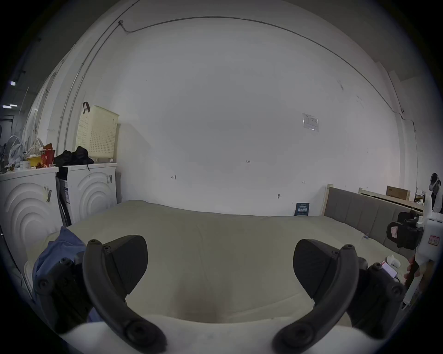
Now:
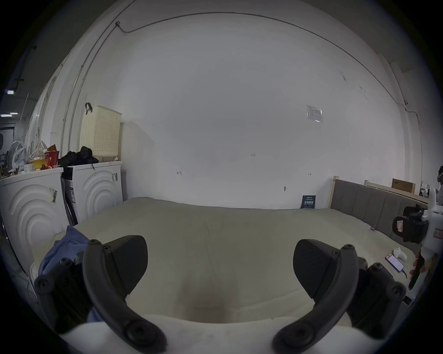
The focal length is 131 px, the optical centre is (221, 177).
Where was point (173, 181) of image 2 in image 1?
[167, 185]
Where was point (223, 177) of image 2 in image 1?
[217, 183]
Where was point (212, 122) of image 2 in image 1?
[209, 128]
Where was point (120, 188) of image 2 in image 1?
[114, 190]
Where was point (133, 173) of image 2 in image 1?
[128, 175]
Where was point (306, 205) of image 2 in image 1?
[299, 212]
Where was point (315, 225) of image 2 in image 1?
[308, 232]
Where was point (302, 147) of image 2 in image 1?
[297, 155]
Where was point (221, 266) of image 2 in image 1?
[214, 272]
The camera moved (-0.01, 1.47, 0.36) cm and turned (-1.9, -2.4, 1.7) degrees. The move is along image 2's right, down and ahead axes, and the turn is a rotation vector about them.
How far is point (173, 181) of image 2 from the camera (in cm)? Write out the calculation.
Match in image 1: (167, 185)
Lens distortion: small
With the camera's turn undone = (167, 185) rotated by (1.9, 2.4, -1.7) degrees = (174, 182)
Shift in x = 174 - 173 = 1 px, too small to triangulate
Depth by eye ~ 114.2 cm
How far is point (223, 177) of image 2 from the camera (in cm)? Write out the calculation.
Match in image 1: (217, 183)
Lens distortion: small
With the camera's turn undone = (217, 183) rotated by (1.9, 2.4, -1.7) degrees = (223, 179)
Shift in y = 179 - 177 = 2 px, too small to triangulate
Depth by eye ~ 112.7 cm
